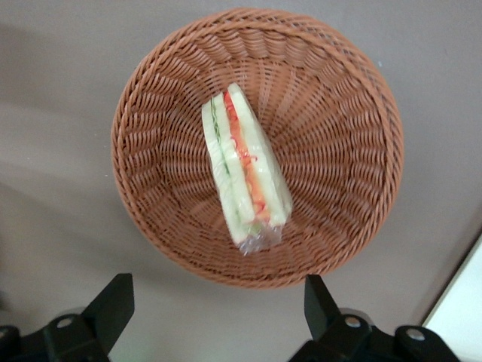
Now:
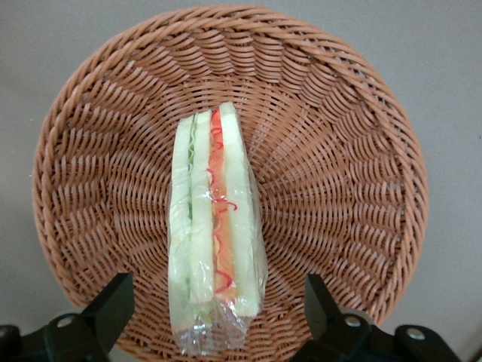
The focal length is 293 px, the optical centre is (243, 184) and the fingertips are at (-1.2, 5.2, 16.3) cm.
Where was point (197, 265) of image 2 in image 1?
[240, 201]
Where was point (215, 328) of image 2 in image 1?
[261, 235]
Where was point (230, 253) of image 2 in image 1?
[259, 189]
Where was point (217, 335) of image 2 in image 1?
[263, 239]
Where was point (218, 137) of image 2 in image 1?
[233, 112]
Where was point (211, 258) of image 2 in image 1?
[248, 195]
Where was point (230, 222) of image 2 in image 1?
[255, 169]
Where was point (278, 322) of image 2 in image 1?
[312, 237]
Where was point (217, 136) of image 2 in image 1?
[231, 111]
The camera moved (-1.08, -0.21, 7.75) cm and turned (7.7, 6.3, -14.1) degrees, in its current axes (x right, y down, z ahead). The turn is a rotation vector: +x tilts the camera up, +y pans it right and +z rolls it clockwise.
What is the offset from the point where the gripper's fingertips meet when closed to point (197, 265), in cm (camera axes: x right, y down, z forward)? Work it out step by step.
Match in image 1: (240, 201)
Lens distortion: small
With the camera's turn undone = (240, 201) rotated by (-7.7, -6.3, 14.1) degrees = (198, 236)
Parallax in y = 236 − 265 = -29 px
Pixels from centre = 236 − 184 = 52 px
Depth = (focal length × move down − pixels from centre × move ahead) / parallax = (293 × (-0.21) − 52 × 7.75) / (-29) = (-61.53 − 403) / (-29) = -464.53 / (-29) = 16.0 cm
Right of the camera = (x − centre x) × depth / focal length = (197 − 243) × 16.0 / 293 = -2.5 cm
Down from the camera = (y − centre y) × depth / focal length = (265 − 184) × 16.0 / 293 = 4.4 cm
From the fingertips = (right, down, depth) − fingertips = (-2.5, 4.4, 16.0) − (-1.2, 5.2, 16.3) = (-1.3, -0.8, -0.3) cm
Between the fingers? yes
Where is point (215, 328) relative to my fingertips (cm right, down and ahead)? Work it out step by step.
Match in image 1: (261, 235)
Lens distortion: small
With the camera's turn undone = (261, 235) rotated by (-7.7, -6.3, 14.1) degrees = (211, 276)
Parallax in y = 276 − 328 = -52 px
Pixels from centre = 276 − 184 = 92 px
Depth = (focal length × move down − pixels from centre × move ahead) / parallax = (293 × (-0.21) − 92 × 7.75) / (-52) = (-61.53 − 713) / (-52) = -774.53 / (-52) = 14.9 cm
Right of the camera = (x − centre x) × depth / focal length = (215 − 243) × 14.9 / 293 = -1.4 cm
Down from the camera = (y − centre y) × depth / focal length = (328 − 184) × 14.9 / 293 = 7.3 cm
From the fingertips = (right, down, depth) − fingertips = (-1.4, 7.3, 14.9) − (-1.2, 5.2, 16.3) = (-0.2, 2.1, -1.4) cm
Between the fingers? no
